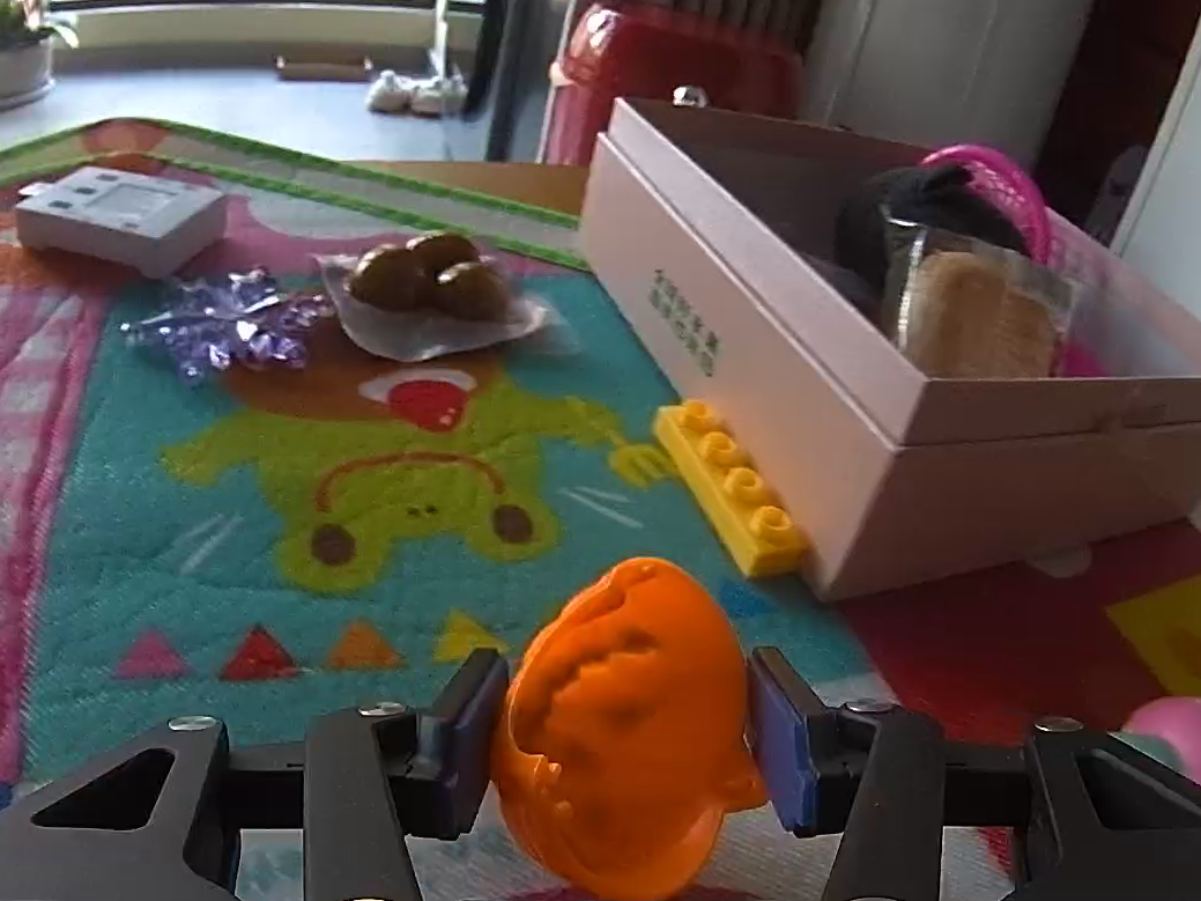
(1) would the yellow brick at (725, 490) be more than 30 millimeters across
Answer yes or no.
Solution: No.
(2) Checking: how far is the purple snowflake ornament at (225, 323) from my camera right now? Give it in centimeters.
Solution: 25.3 centimeters.
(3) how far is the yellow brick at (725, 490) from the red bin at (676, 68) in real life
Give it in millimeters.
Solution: 685 millimeters.
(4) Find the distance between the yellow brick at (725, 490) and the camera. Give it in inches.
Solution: 9.0 inches.
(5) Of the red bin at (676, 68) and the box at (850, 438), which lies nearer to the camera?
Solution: The box.
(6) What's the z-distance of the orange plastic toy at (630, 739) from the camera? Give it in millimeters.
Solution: 120 millimeters.
